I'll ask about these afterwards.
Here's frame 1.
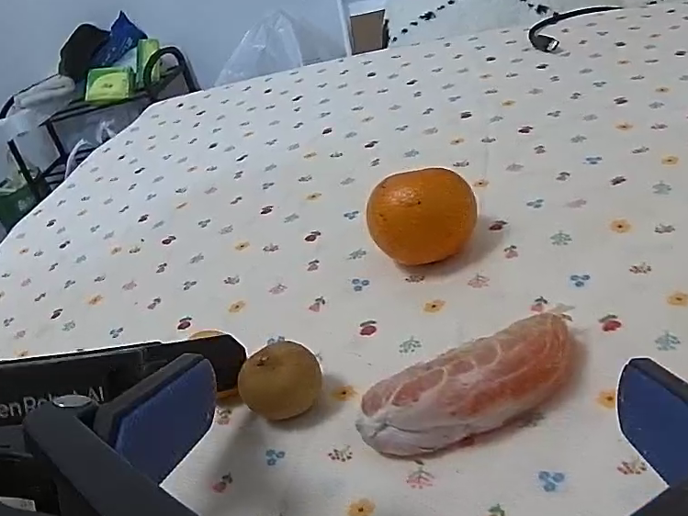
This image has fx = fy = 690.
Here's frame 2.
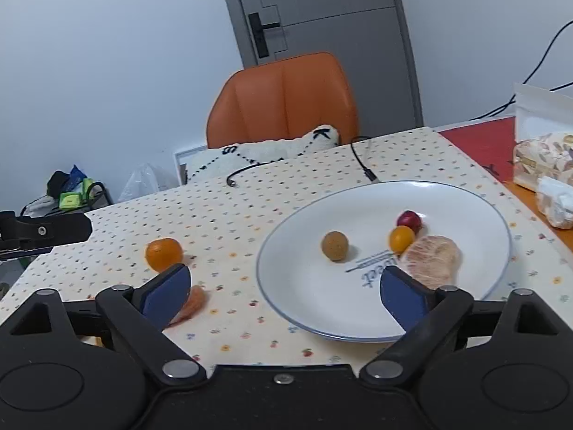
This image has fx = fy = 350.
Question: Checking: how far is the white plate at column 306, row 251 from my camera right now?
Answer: around 32.0 cm

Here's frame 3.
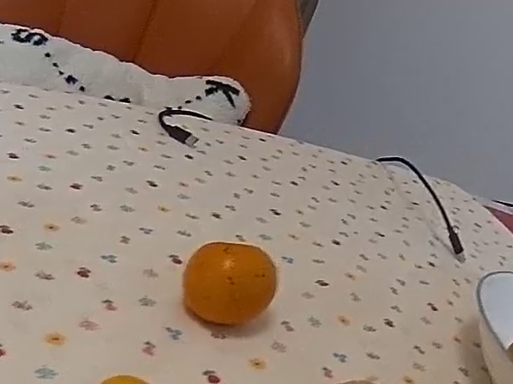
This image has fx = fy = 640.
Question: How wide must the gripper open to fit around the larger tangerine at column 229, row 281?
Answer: around 4.4 cm

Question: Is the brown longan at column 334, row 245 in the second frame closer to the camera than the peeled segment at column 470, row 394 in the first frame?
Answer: no

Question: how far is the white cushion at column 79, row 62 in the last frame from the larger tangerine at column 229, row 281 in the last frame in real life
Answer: around 63.8 cm

